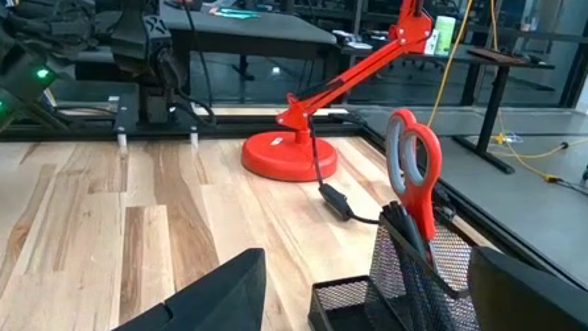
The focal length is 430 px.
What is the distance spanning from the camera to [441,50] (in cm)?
260.0

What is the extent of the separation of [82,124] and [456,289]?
0.610 metres

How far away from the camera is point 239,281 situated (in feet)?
0.274

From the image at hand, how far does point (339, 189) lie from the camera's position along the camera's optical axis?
0.604m

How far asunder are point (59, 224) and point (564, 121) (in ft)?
17.460

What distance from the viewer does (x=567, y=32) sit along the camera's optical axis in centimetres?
478.2

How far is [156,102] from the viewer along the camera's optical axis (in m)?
0.713

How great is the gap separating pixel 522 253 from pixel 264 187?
1.105ft

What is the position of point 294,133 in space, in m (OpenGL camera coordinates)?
(0.003, 0.051, -0.714)

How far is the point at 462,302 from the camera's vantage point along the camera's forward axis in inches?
11.28

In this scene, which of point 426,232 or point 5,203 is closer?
point 426,232

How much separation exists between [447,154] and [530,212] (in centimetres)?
91.0

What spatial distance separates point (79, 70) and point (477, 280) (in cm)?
99.9

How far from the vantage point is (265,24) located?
3.770ft

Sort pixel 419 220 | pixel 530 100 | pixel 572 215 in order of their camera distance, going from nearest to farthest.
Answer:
pixel 419 220 → pixel 572 215 → pixel 530 100

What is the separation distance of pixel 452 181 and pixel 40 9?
2715mm

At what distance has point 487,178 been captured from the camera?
2915 mm

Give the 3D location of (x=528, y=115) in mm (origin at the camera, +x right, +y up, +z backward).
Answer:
(2671, 573, -4666)

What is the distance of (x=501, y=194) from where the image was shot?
105.52 inches

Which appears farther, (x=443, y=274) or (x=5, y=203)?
(x=5, y=203)

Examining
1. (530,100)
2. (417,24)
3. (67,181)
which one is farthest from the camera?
(530,100)

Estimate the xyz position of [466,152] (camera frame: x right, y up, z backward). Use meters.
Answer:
(1.403, 0.106, -3.370)

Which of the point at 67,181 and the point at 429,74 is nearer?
the point at 67,181
